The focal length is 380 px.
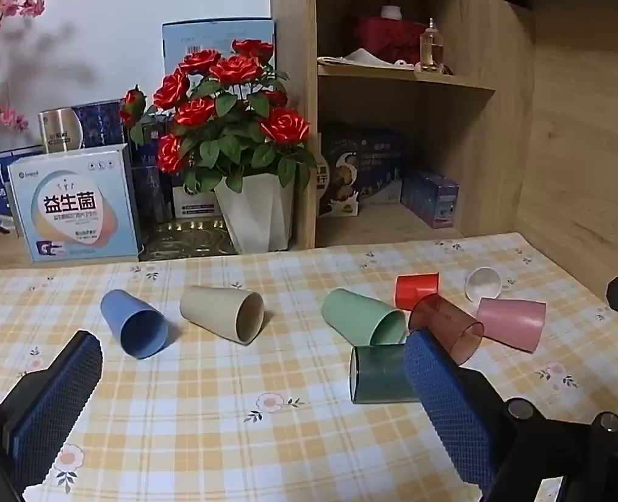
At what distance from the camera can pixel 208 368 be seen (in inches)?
17.53

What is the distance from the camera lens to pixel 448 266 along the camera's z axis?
70.0cm

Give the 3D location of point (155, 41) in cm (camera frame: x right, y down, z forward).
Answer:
(-37.6, -53.4, 79.1)

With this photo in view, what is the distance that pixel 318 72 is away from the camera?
58.8 cm

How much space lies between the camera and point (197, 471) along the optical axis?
0.31 m

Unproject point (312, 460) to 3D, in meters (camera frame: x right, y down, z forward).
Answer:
(0.010, 0.212, 0.339)

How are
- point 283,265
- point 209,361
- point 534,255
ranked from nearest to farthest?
point 209,361, point 283,265, point 534,255

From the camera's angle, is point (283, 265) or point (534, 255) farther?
point (534, 255)

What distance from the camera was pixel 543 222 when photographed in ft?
2.47

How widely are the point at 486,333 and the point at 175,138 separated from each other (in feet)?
1.91

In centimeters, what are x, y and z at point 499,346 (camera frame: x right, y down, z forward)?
(28.4, 14.2, 49.1)

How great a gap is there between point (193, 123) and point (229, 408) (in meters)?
0.40

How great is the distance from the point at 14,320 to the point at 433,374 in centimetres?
63.5

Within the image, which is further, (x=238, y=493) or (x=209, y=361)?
(x=209, y=361)

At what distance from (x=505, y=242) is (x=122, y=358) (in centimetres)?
81.2

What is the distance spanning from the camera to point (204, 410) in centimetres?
38.6

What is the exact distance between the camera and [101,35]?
2.431ft

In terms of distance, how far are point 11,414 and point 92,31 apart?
1.02 metres

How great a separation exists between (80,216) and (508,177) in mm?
958

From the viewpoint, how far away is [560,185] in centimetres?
68.4

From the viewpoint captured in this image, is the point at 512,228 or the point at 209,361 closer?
the point at 209,361

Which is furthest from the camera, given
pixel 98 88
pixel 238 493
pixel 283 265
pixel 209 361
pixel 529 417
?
pixel 98 88

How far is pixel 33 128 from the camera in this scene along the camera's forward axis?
795mm
